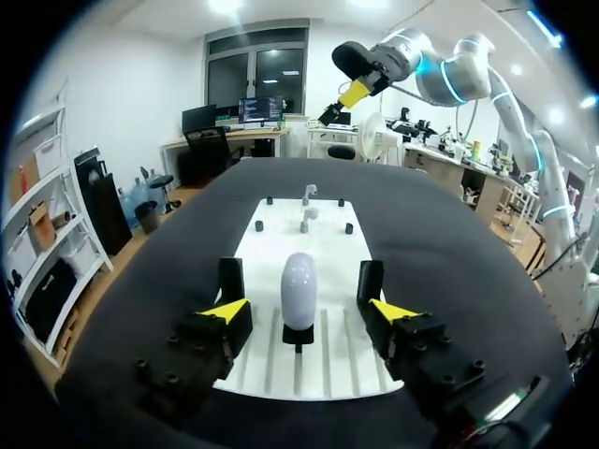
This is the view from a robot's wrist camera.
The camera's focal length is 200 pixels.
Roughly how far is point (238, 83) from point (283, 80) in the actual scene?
71.5 centimeters

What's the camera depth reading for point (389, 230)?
28.1 centimeters

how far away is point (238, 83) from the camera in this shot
227.0 centimeters

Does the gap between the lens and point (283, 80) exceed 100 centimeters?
yes

